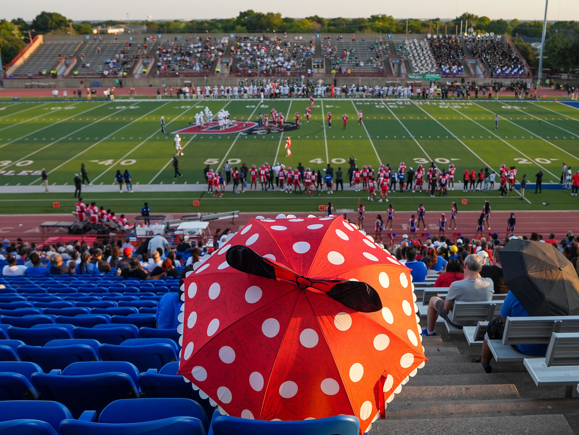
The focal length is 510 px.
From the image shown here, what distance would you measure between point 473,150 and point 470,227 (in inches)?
483

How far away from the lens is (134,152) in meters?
31.5

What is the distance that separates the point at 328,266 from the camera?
3.24 meters

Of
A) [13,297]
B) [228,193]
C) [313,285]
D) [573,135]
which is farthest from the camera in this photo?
[573,135]

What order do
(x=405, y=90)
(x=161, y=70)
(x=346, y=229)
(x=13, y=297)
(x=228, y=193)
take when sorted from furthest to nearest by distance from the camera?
(x=161, y=70) > (x=405, y=90) > (x=228, y=193) > (x=13, y=297) > (x=346, y=229)

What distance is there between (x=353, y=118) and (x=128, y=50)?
4359cm

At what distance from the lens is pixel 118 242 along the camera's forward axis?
15.0 meters

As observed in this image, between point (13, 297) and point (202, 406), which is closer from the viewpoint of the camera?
point (202, 406)

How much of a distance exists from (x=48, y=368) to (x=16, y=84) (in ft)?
229

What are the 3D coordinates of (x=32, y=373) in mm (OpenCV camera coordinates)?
(-1953, 1184, 3795)

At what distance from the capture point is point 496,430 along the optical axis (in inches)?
140

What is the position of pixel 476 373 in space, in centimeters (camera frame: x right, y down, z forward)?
(192, 159, 522)

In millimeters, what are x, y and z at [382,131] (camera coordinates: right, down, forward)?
(6711, -6186, 36565)

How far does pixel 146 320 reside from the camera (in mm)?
5960

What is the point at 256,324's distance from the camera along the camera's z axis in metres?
3.01

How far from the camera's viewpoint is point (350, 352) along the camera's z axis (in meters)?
3.01

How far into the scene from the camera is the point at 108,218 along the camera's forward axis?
19427 mm

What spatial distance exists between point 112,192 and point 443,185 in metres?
16.0

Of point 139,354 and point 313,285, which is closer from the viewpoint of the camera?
point 313,285

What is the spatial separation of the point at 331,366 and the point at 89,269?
33.8ft

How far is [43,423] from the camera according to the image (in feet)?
7.92

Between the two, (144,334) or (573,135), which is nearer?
(144,334)

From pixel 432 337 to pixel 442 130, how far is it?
32751 millimetres
